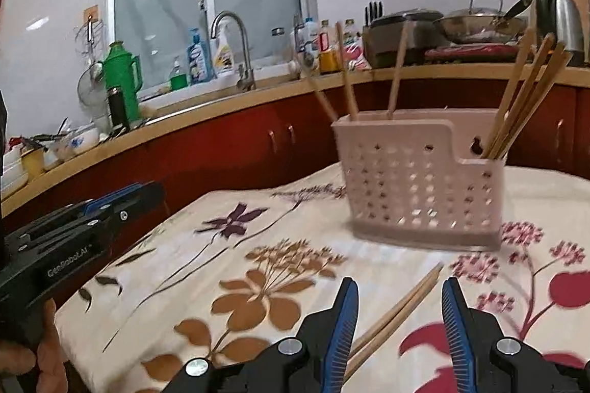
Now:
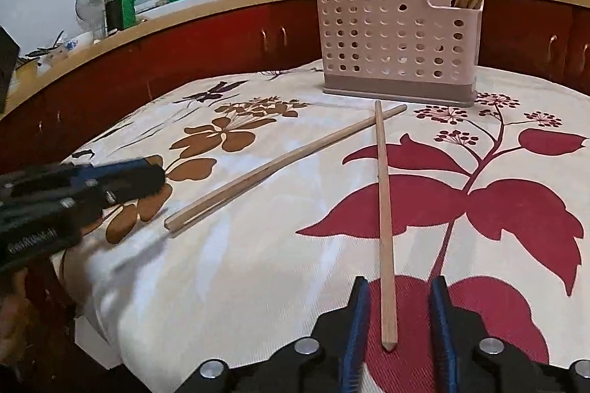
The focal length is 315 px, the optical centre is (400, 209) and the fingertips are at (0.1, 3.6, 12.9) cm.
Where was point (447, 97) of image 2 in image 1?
[478, 244]
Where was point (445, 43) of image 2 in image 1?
[475, 195]
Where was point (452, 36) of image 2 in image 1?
[481, 188]
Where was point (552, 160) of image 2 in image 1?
[580, 314]
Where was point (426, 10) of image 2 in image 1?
[453, 164]
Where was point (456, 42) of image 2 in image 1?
[486, 193]
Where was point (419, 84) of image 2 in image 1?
[449, 234]
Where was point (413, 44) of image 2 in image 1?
[443, 196]
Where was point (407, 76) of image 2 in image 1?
[438, 226]
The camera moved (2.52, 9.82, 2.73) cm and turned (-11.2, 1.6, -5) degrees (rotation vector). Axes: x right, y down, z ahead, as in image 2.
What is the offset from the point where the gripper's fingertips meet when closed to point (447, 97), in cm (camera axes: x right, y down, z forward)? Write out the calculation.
In image 1: (478, 244)
Lens distortion: too large to triangulate
Depth ≈ 31.9 cm
Right of the camera ≈ 5.0 cm
Down from the camera ≈ -11.9 cm
Offset = (right, down, depth) - fingertips = (5.0, -11.9, 31.9) - (0.1, 3.6, 12.9) = (4.9, -15.5, 19.0) cm
Between the fingers? no
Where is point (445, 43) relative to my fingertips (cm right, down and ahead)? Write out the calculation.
In image 1: (475, 195)
Lens distortion: too large to triangulate
Depth ≈ 28.2 cm
Right of the camera ≈ 4.5 cm
Down from the camera ≈ -16.6 cm
Offset = (right, down, depth) - fingertips = (4.5, -16.6, 28.2) - (0.1, 3.6, 12.9) = (4.4, -20.2, 15.3) cm
Between the fingers? no
